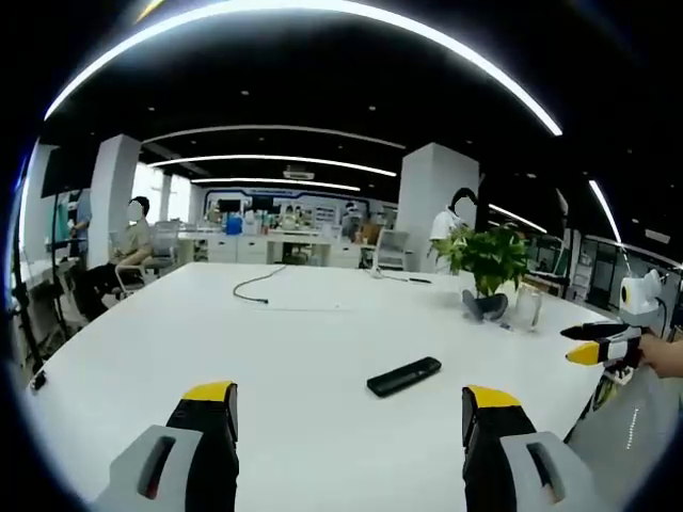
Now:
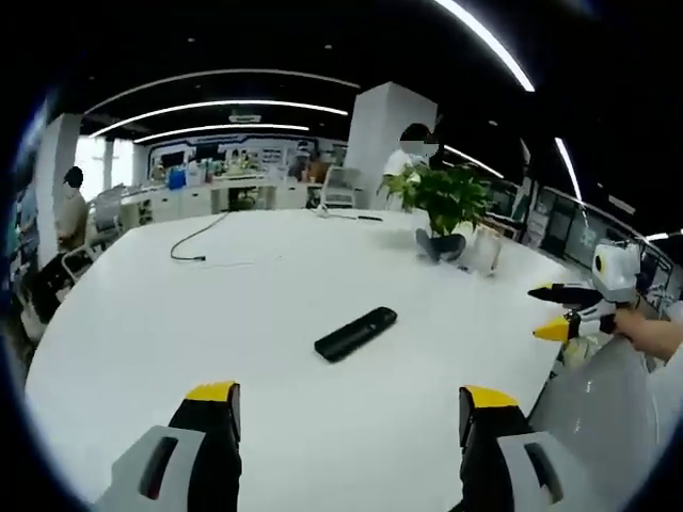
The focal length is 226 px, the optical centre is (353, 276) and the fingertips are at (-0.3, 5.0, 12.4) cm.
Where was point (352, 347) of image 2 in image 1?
[401, 387]
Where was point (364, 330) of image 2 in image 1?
[412, 374]
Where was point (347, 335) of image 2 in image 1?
[397, 377]
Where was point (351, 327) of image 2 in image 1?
[400, 371]
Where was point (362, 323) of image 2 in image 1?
[410, 369]
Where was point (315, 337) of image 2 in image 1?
[367, 377]
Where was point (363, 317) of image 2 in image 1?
[411, 364]
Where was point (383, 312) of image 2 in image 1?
[429, 361]
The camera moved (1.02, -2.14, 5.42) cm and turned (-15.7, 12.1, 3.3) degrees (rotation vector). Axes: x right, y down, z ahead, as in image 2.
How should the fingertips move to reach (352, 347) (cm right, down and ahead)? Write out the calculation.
Match in image 1: (401, 387)
Lens distortion: too large to triangulate
Depth ≈ 29.9 cm
Right of the camera ≈ -0.2 cm
Down from the camera ≈ 9.7 cm
Offset = (right, down, depth) − fingertips = (-0.2, 9.7, 29.9) − (-0.3, 5.0, 12.4) = (0.1, 4.7, 17.5) cm
If I closed now, would that point be between the fingertips? no
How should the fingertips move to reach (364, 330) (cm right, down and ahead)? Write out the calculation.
Match in image 1: (412, 374)
Lens distortion: too large to triangulate
Depth ≈ 32.6 cm
Right of the camera = (x − centre x) × depth / focal length = (364 − 353) × 32.6 / 226 = 1.6 cm
Down from the camera = (y − centre y) × depth / focal length = (330 − 276) × 32.6 / 226 = 7.8 cm
Offset = (right, down, depth) − fingertips = (1.6, 7.8, 32.6) − (-0.3, 5.0, 12.4) = (1.9, 2.8, 20.2) cm
If I closed now, would that point be between the fingertips? no
